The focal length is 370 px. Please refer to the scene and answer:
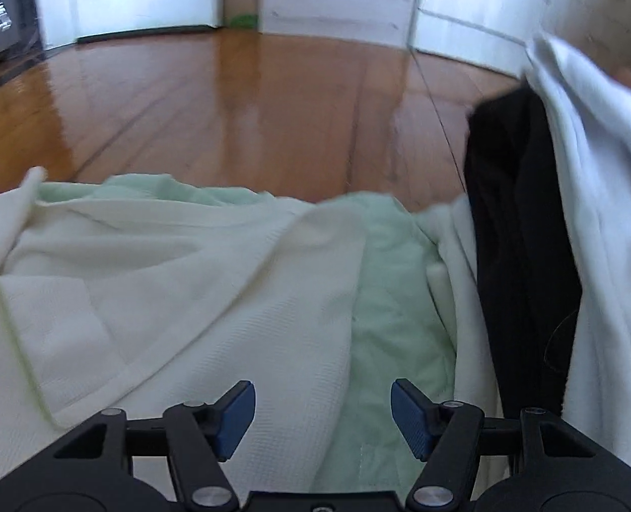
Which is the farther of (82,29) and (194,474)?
(82,29)

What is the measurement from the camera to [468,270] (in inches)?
9.44

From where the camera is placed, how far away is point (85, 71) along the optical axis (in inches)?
31.62

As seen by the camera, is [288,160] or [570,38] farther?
[570,38]

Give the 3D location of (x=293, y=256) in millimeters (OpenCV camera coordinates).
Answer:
(-15, 0, 256)

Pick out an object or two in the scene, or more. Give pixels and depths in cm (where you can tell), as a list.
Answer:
- black garment [519, 257]
- polished wooden floor [248, 96]: 58.9 cm
- mint-green quilted cover [393, 318]: 23.6 cm

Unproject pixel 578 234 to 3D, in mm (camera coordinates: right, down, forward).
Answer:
(110, -13, 129)

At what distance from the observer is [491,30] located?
0.901 metres

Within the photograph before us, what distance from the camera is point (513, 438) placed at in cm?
7.3

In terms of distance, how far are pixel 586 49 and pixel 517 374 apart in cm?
128.1

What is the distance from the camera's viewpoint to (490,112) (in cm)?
22.8

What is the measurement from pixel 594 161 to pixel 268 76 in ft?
2.159

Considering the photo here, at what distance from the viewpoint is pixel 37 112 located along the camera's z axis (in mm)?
605

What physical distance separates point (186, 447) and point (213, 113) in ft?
1.805

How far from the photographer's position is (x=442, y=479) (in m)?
0.057

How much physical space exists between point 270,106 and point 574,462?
0.589 m

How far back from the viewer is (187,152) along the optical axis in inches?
17.47

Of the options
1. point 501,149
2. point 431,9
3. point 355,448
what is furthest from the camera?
point 431,9
